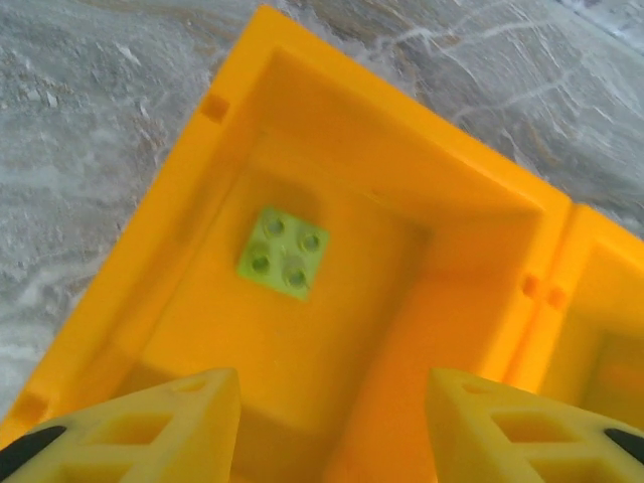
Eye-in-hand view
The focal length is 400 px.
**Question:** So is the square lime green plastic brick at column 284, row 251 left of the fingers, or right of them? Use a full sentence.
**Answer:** Compared with the jaws, the square lime green plastic brick at column 284, row 251 is off to the left.

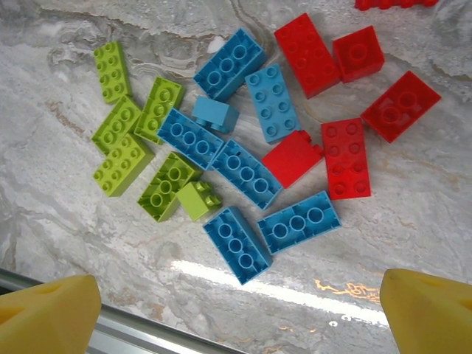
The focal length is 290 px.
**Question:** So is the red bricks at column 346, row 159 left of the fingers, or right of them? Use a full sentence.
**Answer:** Compared with the jaws, the red bricks at column 346, row 159 is off to the right.

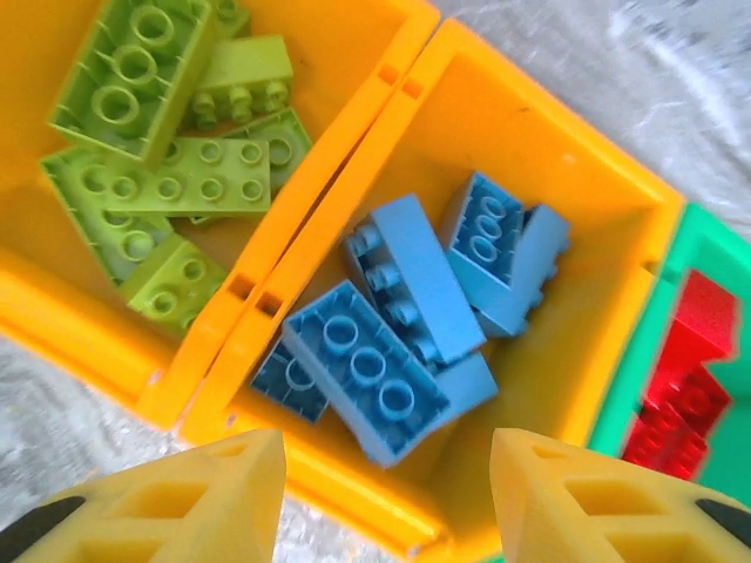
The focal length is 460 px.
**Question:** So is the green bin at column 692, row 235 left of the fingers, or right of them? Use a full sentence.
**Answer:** Compared with the jaws, the green bin at column 692, row 235 is off to the right.

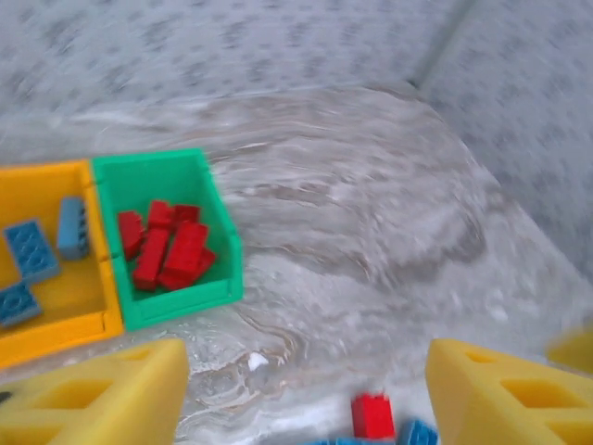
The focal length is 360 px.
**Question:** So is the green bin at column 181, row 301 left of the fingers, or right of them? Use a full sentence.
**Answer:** Compared with the jaws, the green bin at column 181, row 301 is off to the left.

